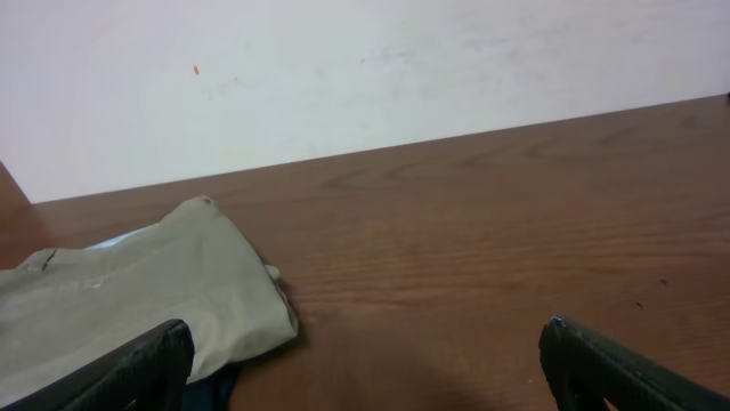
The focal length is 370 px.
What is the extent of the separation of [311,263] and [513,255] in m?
0.201

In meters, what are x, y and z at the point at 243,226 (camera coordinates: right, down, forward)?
(-0.157, 0.026, 0.465)

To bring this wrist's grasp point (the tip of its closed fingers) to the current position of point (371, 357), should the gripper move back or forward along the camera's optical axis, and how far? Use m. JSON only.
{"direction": "forward", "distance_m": 0.185}

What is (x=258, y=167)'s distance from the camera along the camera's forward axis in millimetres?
612

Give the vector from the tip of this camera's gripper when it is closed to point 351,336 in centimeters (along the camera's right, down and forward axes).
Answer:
(-1.2, 7.1, 20.4)

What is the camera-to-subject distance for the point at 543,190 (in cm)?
44.0

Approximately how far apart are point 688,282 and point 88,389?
1.272ft

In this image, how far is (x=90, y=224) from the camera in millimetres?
534

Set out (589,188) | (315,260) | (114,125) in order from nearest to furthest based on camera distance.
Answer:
(315,260), (589,188), (114,125)

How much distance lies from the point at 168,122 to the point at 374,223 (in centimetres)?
37.5

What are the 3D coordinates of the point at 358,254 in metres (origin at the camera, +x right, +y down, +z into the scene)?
(-0.010, 0.050, 0.388)

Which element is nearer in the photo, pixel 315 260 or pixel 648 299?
pixel 648 299

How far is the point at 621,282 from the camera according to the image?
1.005 ft

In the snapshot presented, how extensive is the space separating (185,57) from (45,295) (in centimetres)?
35.6

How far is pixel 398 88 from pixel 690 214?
384 millimetres

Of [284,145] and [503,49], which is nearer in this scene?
[503,49]

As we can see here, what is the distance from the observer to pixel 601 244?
348mm

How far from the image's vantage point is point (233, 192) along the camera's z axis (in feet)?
1.810

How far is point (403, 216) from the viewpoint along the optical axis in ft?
1.425

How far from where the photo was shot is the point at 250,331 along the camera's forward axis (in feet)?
0.808

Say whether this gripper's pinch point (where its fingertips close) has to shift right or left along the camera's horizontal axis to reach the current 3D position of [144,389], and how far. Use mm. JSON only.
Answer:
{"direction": "left", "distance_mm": 45}

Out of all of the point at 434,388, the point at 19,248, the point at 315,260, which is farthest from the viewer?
the point at 19,248

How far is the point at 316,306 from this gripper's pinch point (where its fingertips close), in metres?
0.249

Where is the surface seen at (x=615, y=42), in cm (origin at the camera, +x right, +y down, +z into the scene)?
(36.5, -24.1, 54.2)

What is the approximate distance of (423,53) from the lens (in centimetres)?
53.4

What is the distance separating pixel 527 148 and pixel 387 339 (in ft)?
1.228
